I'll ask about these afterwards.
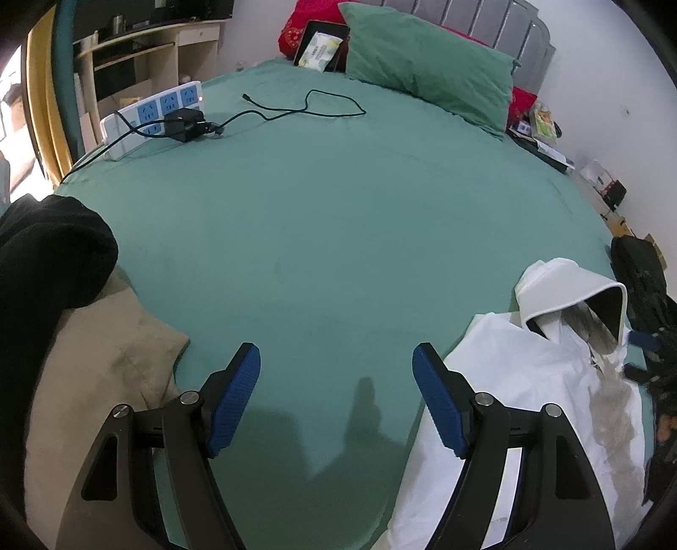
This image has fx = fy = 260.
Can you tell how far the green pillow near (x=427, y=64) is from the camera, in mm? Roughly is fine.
612 mm

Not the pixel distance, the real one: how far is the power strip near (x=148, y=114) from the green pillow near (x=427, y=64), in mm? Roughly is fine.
829 mm

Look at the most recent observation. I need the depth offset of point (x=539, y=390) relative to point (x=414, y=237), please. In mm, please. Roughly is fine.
-91 mm

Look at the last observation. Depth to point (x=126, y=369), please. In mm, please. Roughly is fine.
93 mm

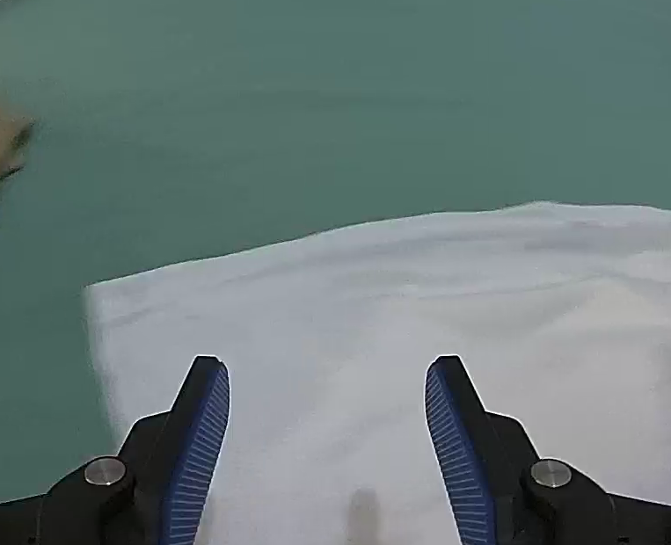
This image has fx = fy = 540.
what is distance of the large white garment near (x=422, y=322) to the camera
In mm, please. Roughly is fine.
225 mm

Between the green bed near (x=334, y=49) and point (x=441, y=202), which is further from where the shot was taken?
the green bed near (x=334, y=49)

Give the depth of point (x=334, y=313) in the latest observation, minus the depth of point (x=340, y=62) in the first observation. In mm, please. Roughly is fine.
-529 mm

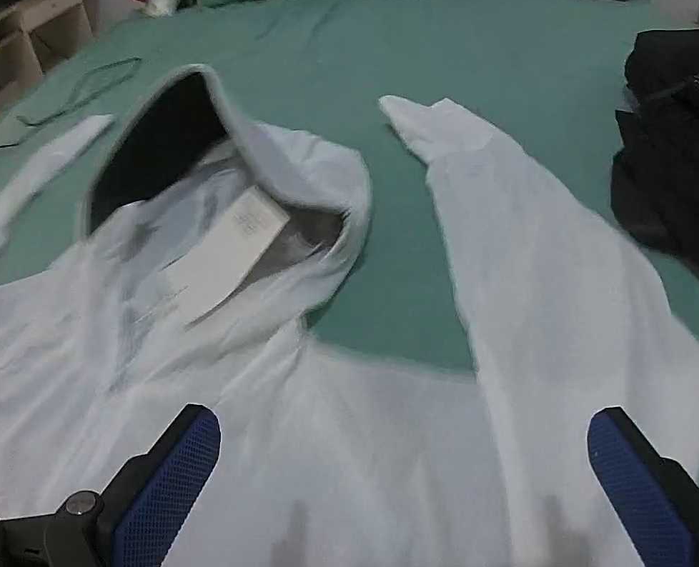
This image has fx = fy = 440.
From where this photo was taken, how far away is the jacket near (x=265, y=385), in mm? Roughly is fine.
217 mm

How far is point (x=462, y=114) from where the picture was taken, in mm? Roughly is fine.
358 mm

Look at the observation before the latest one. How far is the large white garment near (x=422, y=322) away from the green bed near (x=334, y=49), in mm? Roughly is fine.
262 mm

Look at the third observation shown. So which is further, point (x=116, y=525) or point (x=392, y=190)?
point (x=392, y=190)

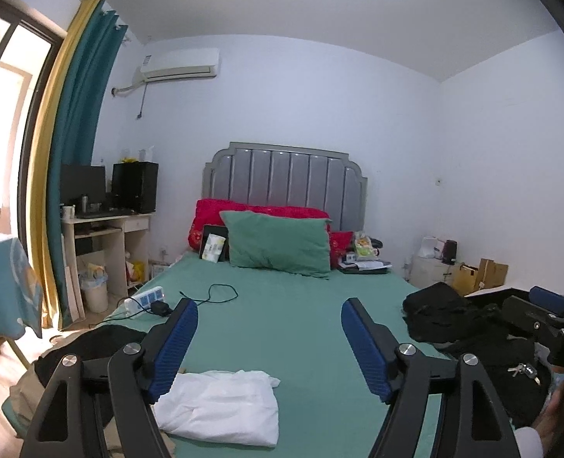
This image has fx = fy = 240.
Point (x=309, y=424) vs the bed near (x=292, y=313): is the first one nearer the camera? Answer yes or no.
yes

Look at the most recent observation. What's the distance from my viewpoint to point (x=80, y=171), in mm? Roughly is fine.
1274 mm

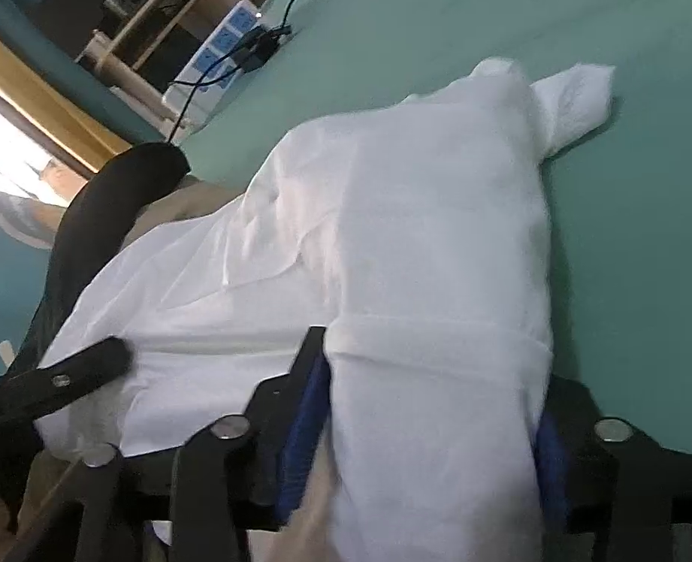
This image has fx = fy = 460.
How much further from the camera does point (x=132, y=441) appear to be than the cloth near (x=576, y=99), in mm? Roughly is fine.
27 mm

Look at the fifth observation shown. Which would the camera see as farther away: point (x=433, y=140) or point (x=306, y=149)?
point (x=306, y=149)

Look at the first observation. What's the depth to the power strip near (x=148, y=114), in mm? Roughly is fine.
256 mm

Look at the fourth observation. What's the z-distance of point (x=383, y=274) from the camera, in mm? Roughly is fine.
1517 mm

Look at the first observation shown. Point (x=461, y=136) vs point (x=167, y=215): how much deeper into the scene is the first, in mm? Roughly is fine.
327 mm

